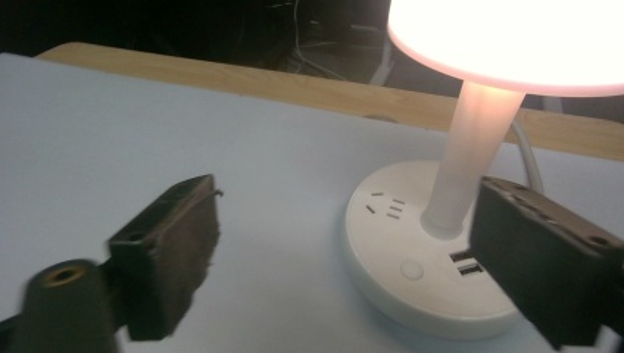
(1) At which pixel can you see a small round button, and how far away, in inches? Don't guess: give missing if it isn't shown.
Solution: <412, 271>, 7 inches
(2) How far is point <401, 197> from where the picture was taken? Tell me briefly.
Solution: Looks like 8 inches.
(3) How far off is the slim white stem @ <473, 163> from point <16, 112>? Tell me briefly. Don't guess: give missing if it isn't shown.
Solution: approx 18 inches
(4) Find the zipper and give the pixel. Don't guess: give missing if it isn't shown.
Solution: missing
